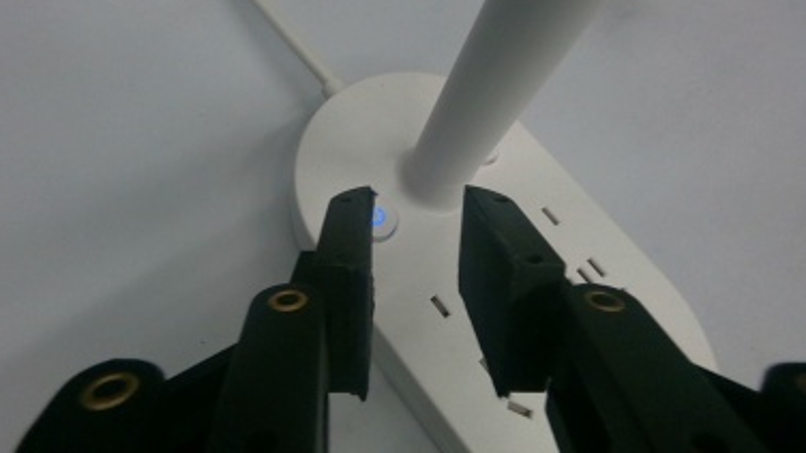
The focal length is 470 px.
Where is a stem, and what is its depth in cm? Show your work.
Pixel: (521, 56)
Edges: (475, 22), (545, 76)
Size in pixels = √((545 - 475)² + (76 - 22)²) = 88 px
Physical size ≈ 2.0 cm
Depth = focal length · physical size / size in pixels = 470 · 2.0 / 88 = 10.7 cm
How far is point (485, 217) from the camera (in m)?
0.091
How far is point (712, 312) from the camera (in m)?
0.204
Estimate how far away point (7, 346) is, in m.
0.155
